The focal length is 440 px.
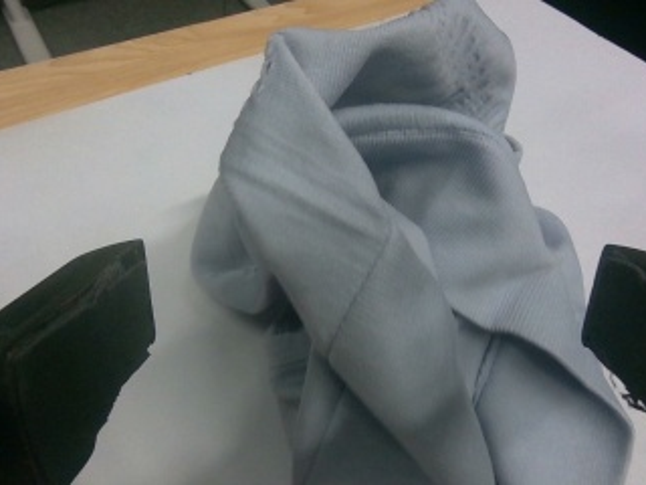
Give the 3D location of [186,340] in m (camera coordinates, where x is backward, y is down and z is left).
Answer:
(-0.218, 0.049, 0.067)

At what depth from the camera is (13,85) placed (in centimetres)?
34.1

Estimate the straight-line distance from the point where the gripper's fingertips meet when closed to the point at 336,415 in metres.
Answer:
0.052

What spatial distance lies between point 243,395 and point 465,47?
172 mm

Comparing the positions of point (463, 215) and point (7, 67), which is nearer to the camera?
point (463, 215)

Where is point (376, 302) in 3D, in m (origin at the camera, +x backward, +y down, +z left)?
(-0.109, 0.015, -0.013)

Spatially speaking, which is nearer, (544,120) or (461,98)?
(461,98)

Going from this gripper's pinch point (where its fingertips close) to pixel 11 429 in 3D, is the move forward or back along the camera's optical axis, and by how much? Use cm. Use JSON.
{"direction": "back", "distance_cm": 5.7}

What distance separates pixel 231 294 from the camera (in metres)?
0.227

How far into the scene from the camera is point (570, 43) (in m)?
0.439

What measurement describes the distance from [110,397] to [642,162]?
1.317 feet

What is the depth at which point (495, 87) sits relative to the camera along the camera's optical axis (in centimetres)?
15.6

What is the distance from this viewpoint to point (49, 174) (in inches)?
10.57

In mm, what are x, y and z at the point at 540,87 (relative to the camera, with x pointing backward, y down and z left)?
(-384, -137, -192)

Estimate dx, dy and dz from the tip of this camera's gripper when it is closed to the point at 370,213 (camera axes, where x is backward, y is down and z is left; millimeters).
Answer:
(3, -15, -1)

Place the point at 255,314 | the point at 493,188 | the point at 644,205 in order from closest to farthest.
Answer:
1. the point at 493,188
2. the point at 255,314
3. the point at 644,205

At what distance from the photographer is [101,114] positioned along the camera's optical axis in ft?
1.001

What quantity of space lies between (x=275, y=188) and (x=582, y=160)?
1.017ft

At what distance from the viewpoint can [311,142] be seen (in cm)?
11.3

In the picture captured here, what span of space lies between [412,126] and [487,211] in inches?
1.54

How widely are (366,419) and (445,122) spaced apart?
0.099 m

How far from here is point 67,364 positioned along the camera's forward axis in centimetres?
6.4

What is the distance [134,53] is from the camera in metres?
0.383

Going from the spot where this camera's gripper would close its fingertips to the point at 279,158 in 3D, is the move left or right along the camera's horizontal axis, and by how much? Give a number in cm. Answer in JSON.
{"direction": "left", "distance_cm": 2.2}

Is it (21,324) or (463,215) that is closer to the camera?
(21,324)

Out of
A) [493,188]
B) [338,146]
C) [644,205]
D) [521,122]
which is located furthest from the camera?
[521,122]

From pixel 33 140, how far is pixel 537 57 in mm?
429
